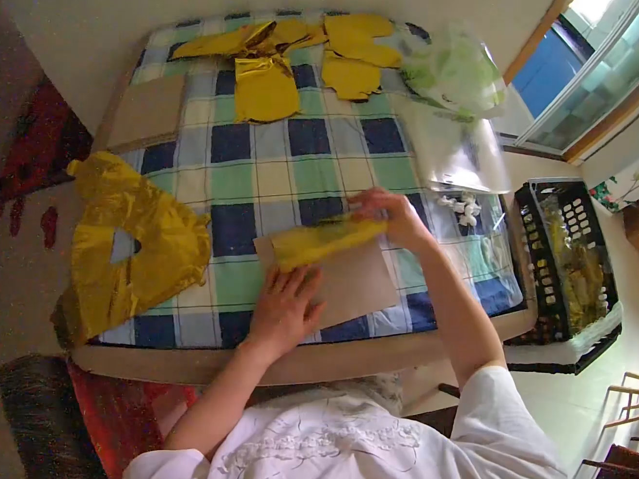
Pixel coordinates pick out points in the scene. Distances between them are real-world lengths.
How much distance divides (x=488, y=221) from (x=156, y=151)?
67.2cm

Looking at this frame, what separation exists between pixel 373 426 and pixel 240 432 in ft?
0.554

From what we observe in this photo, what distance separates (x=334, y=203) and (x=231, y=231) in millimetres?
176

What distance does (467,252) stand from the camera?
0.503 meters

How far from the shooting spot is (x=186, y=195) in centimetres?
47.3

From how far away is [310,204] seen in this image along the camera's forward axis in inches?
19.44

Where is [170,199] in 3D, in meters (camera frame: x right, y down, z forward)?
(-0.256, -0.072, 0.468)

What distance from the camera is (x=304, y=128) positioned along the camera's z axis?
54.9 centimetres

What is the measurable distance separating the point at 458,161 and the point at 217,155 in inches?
18.56

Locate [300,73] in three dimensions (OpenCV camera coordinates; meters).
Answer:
(-0.035, -0.374, 0.593)

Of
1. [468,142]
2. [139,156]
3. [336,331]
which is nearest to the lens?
[336,331]

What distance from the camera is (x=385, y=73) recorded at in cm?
62.1

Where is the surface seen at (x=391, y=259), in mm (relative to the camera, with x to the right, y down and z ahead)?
(119, 32, 482)

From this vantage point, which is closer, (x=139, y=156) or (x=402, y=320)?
(x=402, y=320)

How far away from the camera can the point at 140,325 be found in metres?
0.391

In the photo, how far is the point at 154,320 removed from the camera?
0.398 m

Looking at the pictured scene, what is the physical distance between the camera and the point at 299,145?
0.531 meters

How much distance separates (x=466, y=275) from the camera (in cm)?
49.0

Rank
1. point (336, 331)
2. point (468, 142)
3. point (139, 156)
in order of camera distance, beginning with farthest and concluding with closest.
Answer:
point (468, 142)
point (139, 156)
point (336, 331)

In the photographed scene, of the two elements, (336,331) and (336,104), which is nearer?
(336,331)

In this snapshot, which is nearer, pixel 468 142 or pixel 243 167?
pixel 243 167

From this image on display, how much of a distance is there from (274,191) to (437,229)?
29.4 cm

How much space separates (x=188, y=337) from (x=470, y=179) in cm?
58.7
